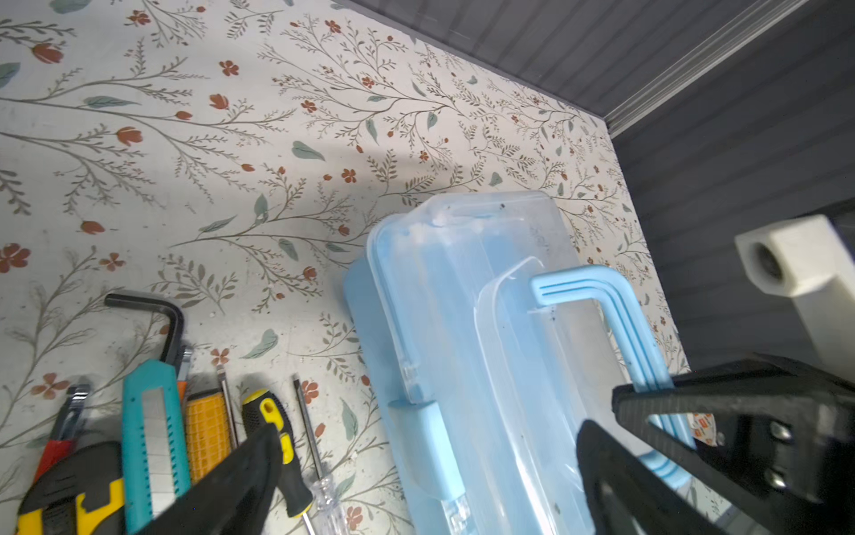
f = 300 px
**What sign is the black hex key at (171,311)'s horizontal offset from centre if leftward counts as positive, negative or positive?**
positive

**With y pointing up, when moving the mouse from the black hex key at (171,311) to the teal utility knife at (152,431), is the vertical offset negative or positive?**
negative

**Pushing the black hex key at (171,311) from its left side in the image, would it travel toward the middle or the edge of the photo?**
the middle

